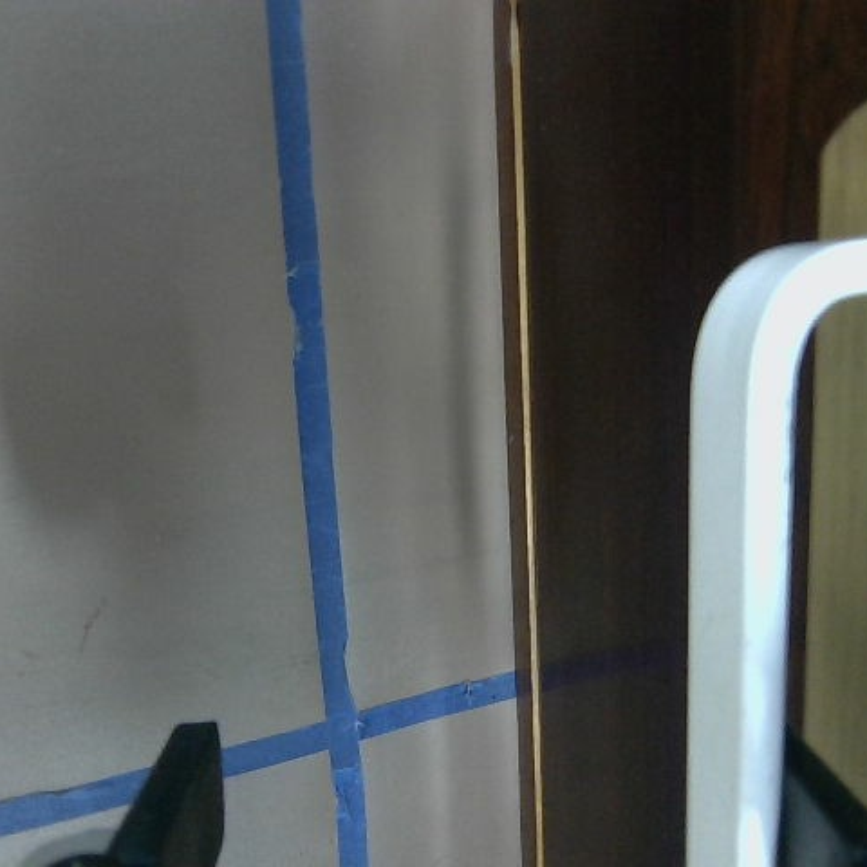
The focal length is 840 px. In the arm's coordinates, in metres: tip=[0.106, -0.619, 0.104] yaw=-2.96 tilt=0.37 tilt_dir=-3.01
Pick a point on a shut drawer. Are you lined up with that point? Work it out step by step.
Shut drawer: pixel (618, 362)
Spot straight below the gripper: (322, 581)
Offset right in the picture ≈ 0.061 m
Offset up in the picture ≈ 0.068 m
Picture right, in the arm's axes = (cos(yaw), sin(yaw)) = (cos(-2.96), sin(-2.96)) = (-0.984, -0.181)
Picture up, in the arm's axes = (-sin(yaw), cos(yaw)) = (0.181, -0.984)
Move = offset right * picture right + offset up * picture up = 0.061 * (-0.984, -0.181) + 0.068 * (0.181, -0.984) = (-0.048, -0.078) m
Goal = tip + move = (0.106, -0.619) + (-0.048, -0.078) = (0.058, -0.697) m
Distance to move = sqrt((-0.048)^2 + (-0.078)^2) = 0.092 m
Lined up (within 0.02 m)? 0.092 >= 0.02, so no
